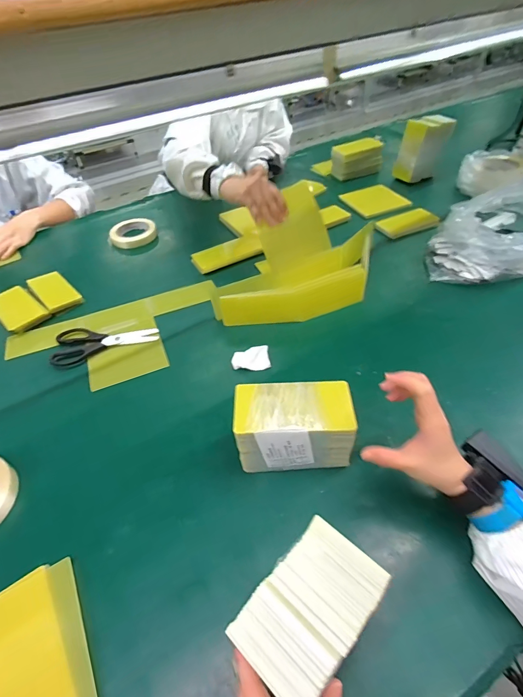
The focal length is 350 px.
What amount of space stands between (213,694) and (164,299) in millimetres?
611

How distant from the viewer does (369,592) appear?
0.801 feet

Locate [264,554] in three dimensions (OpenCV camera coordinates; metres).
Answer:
(0.002, 0.244, 0.403)

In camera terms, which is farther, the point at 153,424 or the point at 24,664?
the point at 153,424

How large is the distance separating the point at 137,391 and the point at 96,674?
1.167 ft

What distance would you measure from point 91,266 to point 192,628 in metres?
0.93

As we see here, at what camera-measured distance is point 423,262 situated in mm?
769

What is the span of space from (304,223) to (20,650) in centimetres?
73.2

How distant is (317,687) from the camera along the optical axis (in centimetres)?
20.9

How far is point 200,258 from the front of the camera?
0.80 metres

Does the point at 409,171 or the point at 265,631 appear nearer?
the point at 265,631

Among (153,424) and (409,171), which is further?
(409,171)

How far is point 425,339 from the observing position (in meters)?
0.62

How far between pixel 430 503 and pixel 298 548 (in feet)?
0.73

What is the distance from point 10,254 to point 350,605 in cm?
100.3

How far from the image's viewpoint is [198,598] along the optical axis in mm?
369

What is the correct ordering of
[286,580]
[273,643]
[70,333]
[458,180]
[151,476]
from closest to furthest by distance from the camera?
[273,643], [286,580], [151,476], [70,333], [458,180]

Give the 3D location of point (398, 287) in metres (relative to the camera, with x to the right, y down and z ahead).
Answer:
(0.284, -0.127, 0.733)

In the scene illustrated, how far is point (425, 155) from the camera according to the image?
0.99 meters

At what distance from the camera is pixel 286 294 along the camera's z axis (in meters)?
0.66

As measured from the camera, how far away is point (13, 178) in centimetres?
97.3

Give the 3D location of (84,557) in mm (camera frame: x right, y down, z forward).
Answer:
(-213, 250, 402)

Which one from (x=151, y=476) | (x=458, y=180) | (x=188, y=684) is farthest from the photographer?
(x=458, y=180)
